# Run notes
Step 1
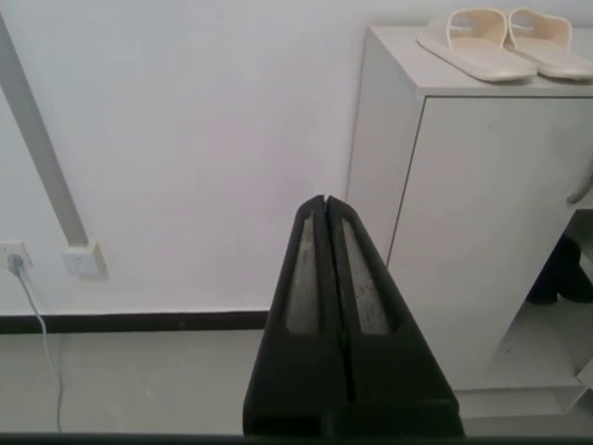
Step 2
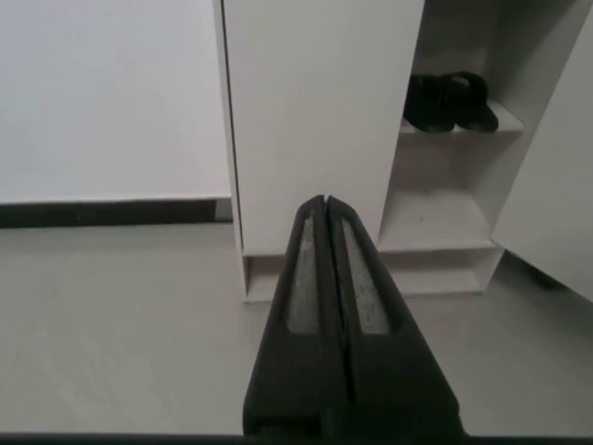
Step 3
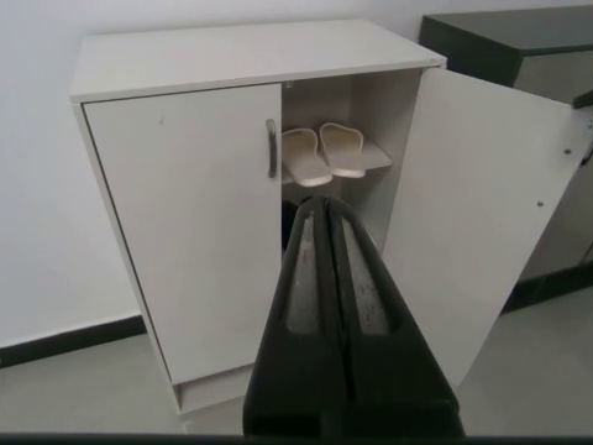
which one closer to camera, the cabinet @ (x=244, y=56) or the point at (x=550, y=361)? The cabinet @ (x=244, y=56).
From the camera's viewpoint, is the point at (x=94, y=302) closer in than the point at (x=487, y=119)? No.
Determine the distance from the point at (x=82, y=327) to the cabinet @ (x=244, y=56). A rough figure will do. 872 mm.
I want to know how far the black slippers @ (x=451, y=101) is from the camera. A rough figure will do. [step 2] 763 mm.
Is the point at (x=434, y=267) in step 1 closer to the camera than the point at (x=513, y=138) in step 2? Yes.
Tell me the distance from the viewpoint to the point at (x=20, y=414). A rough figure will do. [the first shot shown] 938 mm.
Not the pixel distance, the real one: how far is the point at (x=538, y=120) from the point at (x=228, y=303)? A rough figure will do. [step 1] 834 mm.
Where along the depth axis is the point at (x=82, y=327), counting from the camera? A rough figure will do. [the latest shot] 1075 mm.
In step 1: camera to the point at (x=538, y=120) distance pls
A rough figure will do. 459 mm.
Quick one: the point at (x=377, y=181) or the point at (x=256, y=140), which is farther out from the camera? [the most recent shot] The point at (x=377, y=181).
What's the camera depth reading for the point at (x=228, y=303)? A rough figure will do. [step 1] 1072 mm.
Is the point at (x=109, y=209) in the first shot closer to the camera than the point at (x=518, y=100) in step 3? No.
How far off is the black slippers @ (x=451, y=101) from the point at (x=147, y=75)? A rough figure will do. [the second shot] 602 mm.
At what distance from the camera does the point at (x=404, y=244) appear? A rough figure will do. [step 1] 557 mm.
